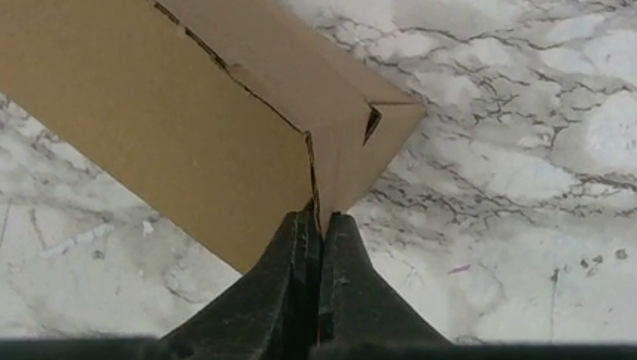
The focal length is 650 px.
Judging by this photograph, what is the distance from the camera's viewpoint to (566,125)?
13.06 inches

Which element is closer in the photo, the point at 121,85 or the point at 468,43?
the point at 121,85

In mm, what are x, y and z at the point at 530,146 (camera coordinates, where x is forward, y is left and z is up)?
(337, -113, 18)

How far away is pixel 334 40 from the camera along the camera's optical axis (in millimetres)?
354

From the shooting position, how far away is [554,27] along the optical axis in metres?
0.328

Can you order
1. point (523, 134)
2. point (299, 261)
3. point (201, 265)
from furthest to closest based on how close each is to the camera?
point (201, 265) → point (523, 134) → point (299, 261)

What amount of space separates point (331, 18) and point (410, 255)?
0.138 meters

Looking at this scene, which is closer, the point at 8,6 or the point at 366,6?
the point at 8,6

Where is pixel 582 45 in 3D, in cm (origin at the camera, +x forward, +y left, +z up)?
(32.6, -13.7, 7.0)

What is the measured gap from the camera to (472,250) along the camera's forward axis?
1.147 feet

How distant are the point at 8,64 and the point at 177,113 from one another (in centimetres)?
6.1

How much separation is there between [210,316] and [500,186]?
0.280 m

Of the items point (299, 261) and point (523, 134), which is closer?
point (299, 261)

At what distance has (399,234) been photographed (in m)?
0.358

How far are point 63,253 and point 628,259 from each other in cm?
32.7

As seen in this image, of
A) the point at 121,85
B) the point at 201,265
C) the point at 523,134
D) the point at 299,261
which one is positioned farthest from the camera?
the point at 201,265

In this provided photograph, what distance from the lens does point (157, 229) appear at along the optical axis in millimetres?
391

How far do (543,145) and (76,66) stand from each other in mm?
234

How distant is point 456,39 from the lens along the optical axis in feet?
1.114

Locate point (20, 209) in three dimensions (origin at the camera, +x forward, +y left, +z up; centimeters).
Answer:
(40.9, 18.5, -1.7)

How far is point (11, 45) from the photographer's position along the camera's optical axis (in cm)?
21.2

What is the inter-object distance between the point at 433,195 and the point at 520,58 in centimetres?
8.6

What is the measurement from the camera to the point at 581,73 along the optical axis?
1.074 ft
